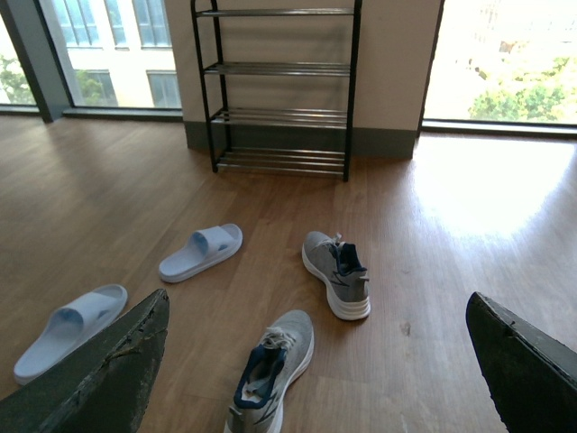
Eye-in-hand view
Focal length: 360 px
Give me the range from the camera to pixel (x=527, y=107). Answer in m. Just the number. Answer: 1.7
depth from camera for pixel (x=431, y=365)
Answer in m. Just the number. Answer: 0.7
Camera-to-pixel (x=280, y=170) range? Answer in m. Just the number. Answer: 1.4
Estimate the camera's range to pixel (x=242, y=104). Answer in m. Just the number. Answer: 1.4
camera to pixel (x=68, y=64) distance pls
Answer in m. Just the number. Answer: 2.0
Say the depth of pixel (x=251, y=347). Answer in m. Just the number. Answer: 0.7
How far away from the viewer does pixel (x=119, y=160) sit? Answer in m. Just the number. Answer: 1.5
